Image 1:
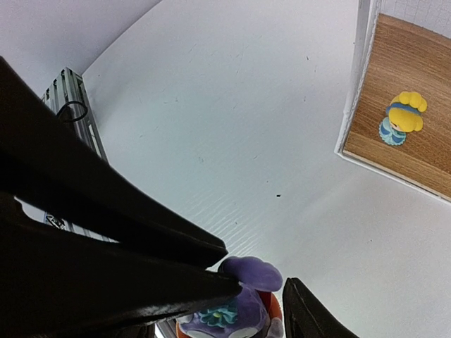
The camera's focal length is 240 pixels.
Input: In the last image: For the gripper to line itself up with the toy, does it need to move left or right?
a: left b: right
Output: b
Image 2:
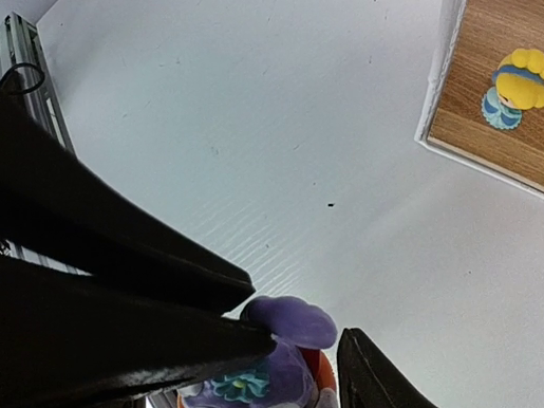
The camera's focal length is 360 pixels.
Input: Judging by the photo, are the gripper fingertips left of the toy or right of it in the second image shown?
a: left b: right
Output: a
